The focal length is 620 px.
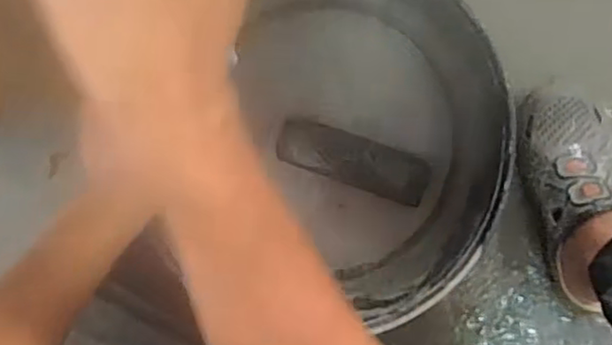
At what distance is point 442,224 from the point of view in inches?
23.22

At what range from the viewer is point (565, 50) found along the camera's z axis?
0.800 meters

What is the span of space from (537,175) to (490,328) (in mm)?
210

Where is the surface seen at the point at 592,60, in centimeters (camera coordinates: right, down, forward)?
(36.5, -14.3, 79.8)

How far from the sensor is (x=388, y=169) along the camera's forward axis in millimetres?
613

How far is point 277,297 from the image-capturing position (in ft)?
0.922

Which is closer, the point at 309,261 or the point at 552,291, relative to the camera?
the point at 309,261

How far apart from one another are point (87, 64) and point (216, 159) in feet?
0.199

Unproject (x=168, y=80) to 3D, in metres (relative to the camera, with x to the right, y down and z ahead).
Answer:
(-0.052, -0.035, 0.236)

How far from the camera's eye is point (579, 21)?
0.792 metres

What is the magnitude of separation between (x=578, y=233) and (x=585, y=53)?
0.238 meters

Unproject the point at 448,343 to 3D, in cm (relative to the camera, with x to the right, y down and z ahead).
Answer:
(18.5, 22.2, 81.0)

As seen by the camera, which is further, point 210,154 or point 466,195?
point 466,195

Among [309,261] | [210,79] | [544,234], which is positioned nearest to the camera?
[210,79]

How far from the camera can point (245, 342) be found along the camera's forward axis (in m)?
0.282

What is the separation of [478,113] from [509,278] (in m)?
0.346

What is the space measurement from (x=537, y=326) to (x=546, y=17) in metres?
0.396

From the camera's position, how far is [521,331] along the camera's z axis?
0.806 m

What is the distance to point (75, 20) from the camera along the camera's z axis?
22.0 cm

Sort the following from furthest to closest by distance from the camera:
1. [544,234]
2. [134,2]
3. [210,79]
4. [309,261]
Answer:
[544,234]
[309,261]
[210,79]
[134,2]

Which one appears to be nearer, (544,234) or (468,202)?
(468,202)

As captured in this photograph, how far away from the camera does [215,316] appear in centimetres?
28.3

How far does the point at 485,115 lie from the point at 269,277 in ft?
1.013
